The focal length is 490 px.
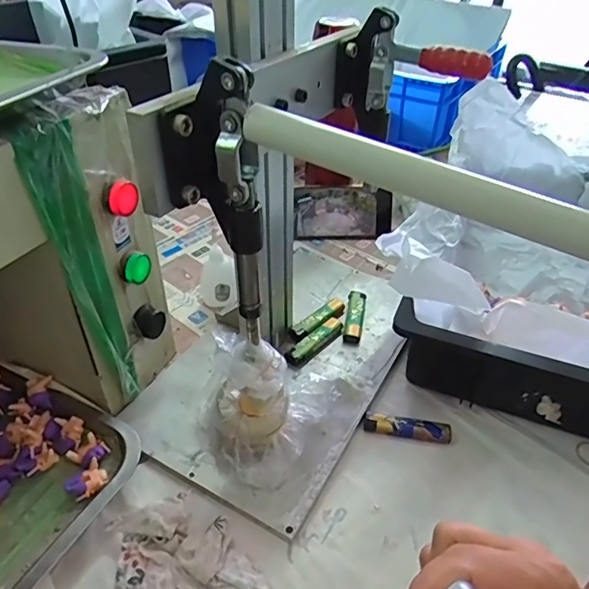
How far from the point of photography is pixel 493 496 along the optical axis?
16.60 inches

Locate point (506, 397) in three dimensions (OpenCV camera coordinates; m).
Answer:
(0.201, 0.098, 0.469)

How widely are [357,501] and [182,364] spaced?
0.735ft

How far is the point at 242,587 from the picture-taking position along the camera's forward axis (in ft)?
1.169

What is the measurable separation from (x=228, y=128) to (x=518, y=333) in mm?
329

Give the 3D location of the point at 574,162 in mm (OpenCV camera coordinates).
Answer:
(381, -179, 669)

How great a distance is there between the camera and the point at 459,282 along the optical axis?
41.8 centimetres

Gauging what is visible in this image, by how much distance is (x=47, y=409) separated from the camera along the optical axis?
454 mm

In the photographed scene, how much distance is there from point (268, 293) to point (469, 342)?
19.1cm

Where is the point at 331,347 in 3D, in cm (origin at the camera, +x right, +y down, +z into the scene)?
(4.1, 5.8, 54.4)

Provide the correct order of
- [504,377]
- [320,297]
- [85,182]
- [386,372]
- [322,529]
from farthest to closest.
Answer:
[320,297] → [386,372] → [504,377] → [322,529] → [85,182]

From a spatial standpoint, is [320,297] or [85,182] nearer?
[85,182]

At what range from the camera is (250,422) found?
420mm

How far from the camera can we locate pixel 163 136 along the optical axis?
272 mm

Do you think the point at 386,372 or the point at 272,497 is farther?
the point at 386,372

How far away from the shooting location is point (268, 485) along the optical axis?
1.368 feet

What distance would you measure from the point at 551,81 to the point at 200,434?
1.480 metres

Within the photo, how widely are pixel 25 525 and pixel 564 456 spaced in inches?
17.95

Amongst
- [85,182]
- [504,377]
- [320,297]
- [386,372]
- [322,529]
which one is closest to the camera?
[85,182]

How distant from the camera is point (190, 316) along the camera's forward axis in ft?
1.968

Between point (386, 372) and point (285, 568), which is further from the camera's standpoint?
point (386, 372)

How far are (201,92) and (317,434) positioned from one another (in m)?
0.314

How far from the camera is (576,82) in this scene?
4.676ft
